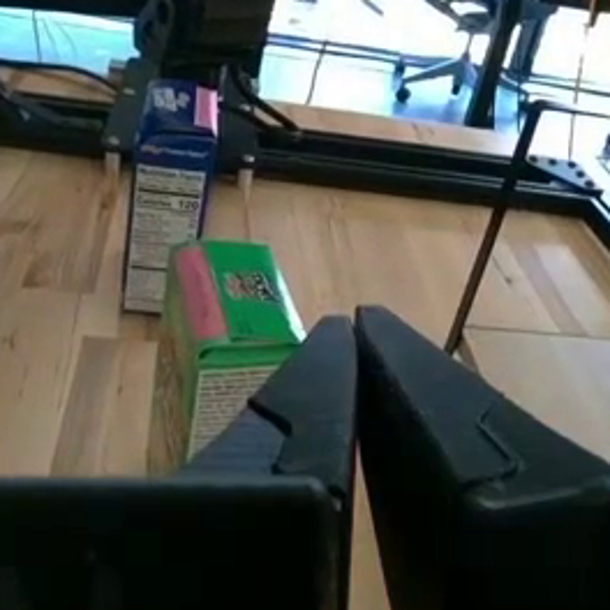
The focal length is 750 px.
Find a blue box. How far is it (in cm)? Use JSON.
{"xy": [176, 125], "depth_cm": 39.8}
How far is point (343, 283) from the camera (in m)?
0.517
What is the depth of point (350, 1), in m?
3.503
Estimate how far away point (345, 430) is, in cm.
6.8
